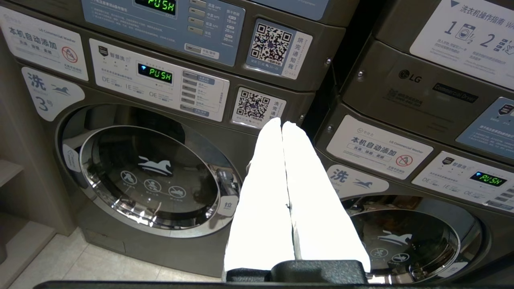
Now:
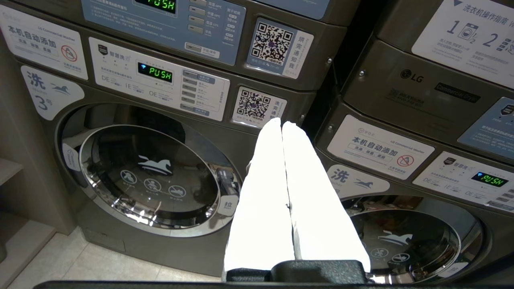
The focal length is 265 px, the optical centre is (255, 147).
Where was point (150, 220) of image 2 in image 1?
[150, 220]
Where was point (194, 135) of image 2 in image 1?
[194, 135]
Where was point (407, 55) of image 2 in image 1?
[405, 56]
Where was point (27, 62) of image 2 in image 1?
[27, 63]
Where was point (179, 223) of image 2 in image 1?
[179, 224]
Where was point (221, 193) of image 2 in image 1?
[221, 194]
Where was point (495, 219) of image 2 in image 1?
[494, 219]
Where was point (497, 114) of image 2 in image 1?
[495, 114]
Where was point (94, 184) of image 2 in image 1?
[94, 185]
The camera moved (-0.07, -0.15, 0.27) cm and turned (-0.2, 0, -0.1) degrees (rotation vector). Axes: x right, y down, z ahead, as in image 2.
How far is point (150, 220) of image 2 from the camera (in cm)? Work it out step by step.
In image 1: (150, 220)
Lens distortion: small
Corrected for the turn = (150, 220) rotated by (0.2, 0, 0.1) degrees = (150, 219)
Shift in y = 219 - 220 = -1 px, too small to triangulate
Depth ≈ 90.9 cm
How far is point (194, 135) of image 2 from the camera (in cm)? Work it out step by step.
In image 1: (194, 135)
Lens distortion: small
Corrected for the turn = (194, 135) rotated by (0.2, 0, 0.1) degrees = (194, 134)
Shift in y = 134 - 135 = -1 px, too small to triangulate
Depth ≈ 63.6 cm
